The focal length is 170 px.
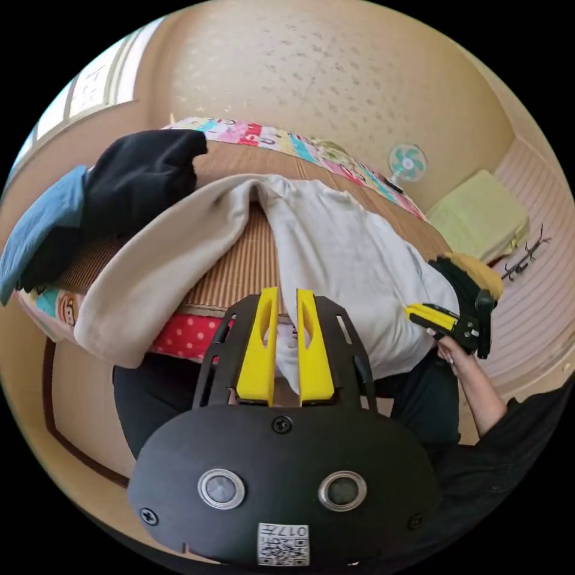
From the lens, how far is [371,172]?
1200 mm

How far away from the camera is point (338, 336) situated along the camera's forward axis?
0.086 m

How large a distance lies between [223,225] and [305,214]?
0.205m

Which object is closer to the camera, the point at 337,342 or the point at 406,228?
the point at 337,342

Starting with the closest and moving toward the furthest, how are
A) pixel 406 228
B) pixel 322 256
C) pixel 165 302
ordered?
pixel 165 302 < pixel 322 256 < pixel 406 228

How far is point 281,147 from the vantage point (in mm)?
734

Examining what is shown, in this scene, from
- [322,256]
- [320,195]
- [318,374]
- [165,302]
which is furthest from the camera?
[320,195]

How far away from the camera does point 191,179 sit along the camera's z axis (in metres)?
0.290

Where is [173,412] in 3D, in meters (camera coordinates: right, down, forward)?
(-0.150, 0.152, 0.154)

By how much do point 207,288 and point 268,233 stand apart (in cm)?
16.5

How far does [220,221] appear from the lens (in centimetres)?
27.8

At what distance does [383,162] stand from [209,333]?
196.1 centimetres

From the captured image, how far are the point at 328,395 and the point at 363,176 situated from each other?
135.1 cm

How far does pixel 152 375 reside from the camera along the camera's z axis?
0.172 metres

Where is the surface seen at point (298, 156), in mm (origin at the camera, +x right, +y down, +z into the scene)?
(41, -706, 702)

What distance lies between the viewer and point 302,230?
1.092 ft

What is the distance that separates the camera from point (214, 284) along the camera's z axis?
236 millimetres

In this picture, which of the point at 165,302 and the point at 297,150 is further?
the point at 297,150

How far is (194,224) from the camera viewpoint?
0.240m

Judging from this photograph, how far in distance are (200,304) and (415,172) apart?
1.834 meters

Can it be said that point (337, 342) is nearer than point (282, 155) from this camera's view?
Yes

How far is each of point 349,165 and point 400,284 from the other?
115.6 cm

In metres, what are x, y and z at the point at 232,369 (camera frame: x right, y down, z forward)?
(-0.026, 0.034, 0.069)
